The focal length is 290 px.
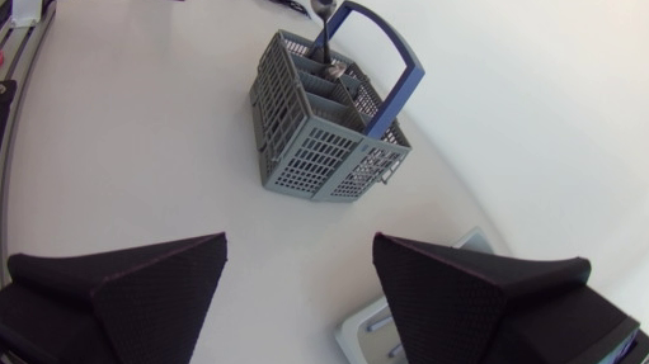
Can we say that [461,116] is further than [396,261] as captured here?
Yes

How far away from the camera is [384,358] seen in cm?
26.8

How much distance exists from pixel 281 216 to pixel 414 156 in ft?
1.396

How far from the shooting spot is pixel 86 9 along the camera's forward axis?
1.140 ft

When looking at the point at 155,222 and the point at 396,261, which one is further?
the point at 155,222

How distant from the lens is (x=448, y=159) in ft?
2.519

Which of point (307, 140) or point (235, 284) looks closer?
point (235, 284)

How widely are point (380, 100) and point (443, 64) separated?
1.621 ft

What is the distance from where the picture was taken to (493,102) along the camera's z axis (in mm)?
654

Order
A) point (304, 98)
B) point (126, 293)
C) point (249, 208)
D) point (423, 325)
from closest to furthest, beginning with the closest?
point (126, 293) < point (423, 325) < point (304, 98) < point (249, 208)

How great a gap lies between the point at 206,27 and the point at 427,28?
2.034 feet

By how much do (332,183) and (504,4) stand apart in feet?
2.350

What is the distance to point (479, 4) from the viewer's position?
0.611m

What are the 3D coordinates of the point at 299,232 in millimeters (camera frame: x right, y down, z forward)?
(-28, 58, 324)

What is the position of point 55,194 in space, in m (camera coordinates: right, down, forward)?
(-0.245, 0.017, 0.178)

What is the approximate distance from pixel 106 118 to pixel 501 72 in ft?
2.752

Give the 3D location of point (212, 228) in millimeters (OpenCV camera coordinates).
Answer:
(-108, 47, 265)

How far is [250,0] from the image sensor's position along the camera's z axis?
2.719ft

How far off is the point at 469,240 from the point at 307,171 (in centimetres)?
33.0

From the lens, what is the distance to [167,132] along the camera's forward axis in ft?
0.997

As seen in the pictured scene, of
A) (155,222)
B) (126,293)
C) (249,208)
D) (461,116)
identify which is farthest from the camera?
(461,116)

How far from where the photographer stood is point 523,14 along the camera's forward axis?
1.740 ft

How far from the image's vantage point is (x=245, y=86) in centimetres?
45.6
